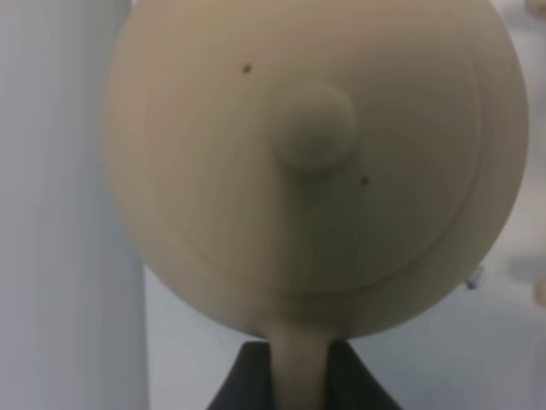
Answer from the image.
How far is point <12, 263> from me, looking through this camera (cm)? 34.7 centimetres
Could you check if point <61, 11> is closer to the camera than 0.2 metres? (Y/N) N
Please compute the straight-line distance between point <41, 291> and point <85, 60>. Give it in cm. 14.2 centimetres
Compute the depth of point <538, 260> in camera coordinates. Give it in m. 0.269 metres
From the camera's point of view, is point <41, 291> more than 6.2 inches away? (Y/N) Y
